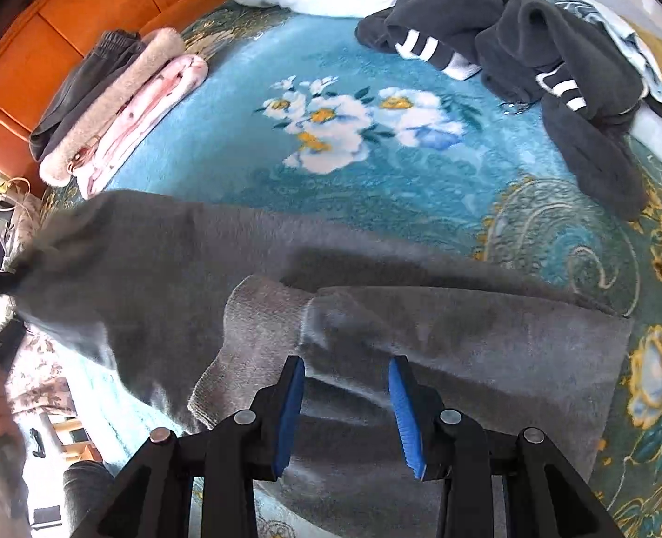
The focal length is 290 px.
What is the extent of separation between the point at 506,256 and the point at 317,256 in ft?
0.429

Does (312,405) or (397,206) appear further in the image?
(397,206)

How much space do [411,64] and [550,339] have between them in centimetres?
31.1

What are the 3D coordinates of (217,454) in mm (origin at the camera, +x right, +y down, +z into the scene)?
(-30, 47, 58)

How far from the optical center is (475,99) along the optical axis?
0.221 meters

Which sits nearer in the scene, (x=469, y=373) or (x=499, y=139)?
(x=469, y=373)

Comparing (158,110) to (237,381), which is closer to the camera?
(237,381)

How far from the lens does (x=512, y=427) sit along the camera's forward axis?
0.387 feet

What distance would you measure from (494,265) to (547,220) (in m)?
0.069

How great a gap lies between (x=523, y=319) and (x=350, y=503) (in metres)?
0.146

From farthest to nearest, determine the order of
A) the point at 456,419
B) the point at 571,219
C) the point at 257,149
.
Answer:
the point at 257,149 → the point at 571,219 → the point at 456,419

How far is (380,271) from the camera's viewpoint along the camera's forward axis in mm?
176

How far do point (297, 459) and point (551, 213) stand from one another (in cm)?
24.5

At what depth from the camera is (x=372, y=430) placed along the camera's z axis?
0.137m

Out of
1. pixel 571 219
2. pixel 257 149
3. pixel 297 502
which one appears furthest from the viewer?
pixel 257 149

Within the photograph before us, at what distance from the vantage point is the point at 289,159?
252mm

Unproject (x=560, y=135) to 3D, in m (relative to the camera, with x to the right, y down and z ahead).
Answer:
(0.190, -0.118, 0.163)

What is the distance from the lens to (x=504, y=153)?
19.4 cm

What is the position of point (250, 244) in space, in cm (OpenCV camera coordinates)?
(-6.0, -1.9, 20.7)

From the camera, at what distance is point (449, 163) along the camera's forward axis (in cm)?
20.5

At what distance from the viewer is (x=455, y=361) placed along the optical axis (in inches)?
5.23

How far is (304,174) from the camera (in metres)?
0.240

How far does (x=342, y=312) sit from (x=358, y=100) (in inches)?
8.94
